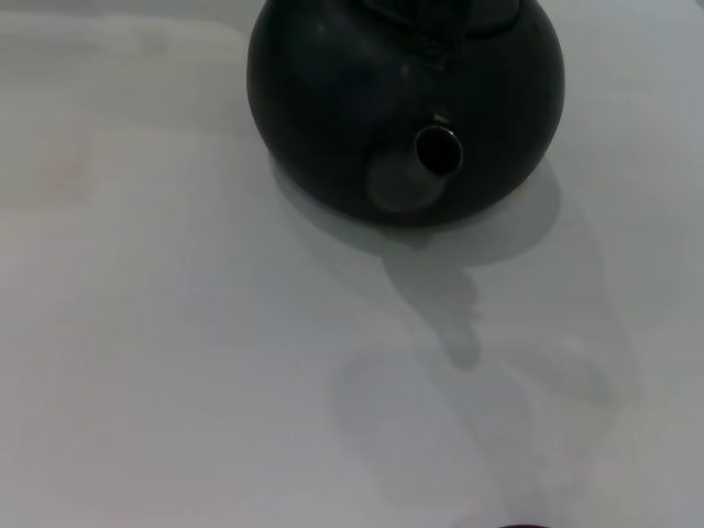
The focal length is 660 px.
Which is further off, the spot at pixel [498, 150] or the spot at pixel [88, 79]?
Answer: The spot at pixel [88, 79].
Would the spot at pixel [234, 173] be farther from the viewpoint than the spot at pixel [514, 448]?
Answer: Yes.
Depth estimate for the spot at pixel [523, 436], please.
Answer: Approx. 23.3 cm.
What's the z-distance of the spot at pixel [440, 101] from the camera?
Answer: Approx. 23.0 cm.
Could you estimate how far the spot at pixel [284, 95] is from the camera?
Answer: Approx. 24.9 cm.
